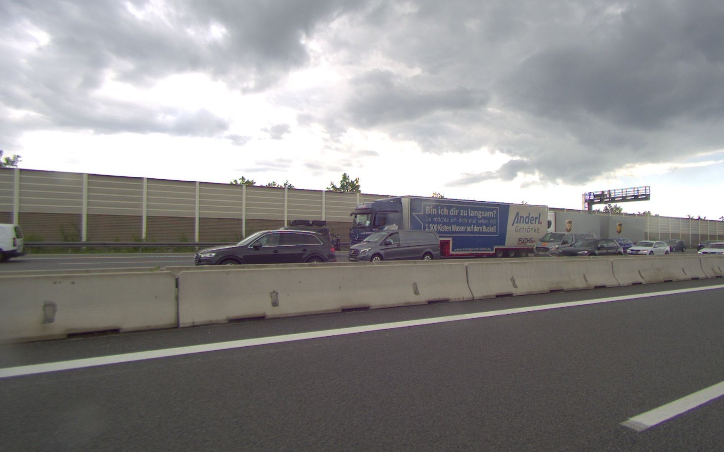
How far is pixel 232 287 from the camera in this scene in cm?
643

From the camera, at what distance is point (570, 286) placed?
35.3ft

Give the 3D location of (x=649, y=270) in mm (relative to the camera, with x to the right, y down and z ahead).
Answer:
(9586, 1427, 13097)

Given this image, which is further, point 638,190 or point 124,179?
point 638,190

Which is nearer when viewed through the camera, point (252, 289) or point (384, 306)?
point (252, 289)

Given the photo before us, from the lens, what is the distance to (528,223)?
3052cm

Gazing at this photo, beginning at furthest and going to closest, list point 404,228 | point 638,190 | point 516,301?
point 638,190
point 404,228
point 516,301

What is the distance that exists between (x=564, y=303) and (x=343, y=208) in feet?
112

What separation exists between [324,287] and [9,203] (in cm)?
3257

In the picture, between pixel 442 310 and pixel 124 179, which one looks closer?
pixel 442 310

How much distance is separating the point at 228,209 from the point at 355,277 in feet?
101

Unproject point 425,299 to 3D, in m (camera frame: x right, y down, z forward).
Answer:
(1.34, 1.48, 8.27)

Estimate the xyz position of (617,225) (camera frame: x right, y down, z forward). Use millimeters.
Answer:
(28744, -36, 44217)

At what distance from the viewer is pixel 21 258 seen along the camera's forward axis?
1917 centimetres

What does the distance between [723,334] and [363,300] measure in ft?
18.6

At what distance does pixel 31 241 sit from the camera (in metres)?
19.7

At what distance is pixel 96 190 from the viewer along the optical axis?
31076 millimetres

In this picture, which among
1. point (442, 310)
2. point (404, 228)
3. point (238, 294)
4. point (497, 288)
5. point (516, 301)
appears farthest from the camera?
point (404, 228)

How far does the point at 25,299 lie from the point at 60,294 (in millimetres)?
365

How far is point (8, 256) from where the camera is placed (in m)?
18.8

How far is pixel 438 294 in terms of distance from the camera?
8358 mm

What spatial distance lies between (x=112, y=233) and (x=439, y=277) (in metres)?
31.3

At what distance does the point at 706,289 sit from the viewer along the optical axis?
10647 mm
